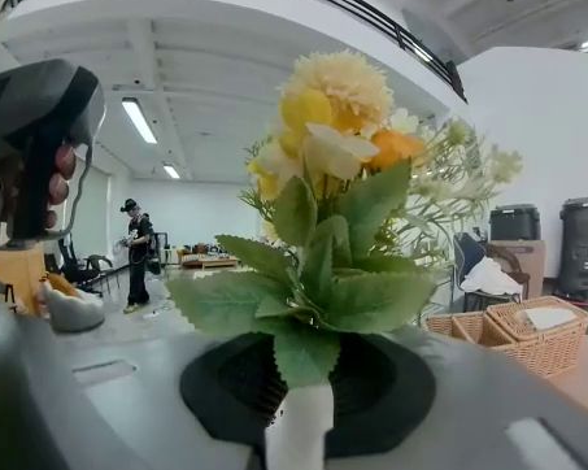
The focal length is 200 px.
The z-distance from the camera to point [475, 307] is 119 cm.
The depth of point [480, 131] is 196 cm.
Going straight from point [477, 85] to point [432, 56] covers 89 cm.
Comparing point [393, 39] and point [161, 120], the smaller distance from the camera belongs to point [393, 39].
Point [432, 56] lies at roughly 195 cm from the camera.
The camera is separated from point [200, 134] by 315 cm.
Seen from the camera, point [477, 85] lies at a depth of 181 cm.
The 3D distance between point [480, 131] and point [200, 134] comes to 474 cm.
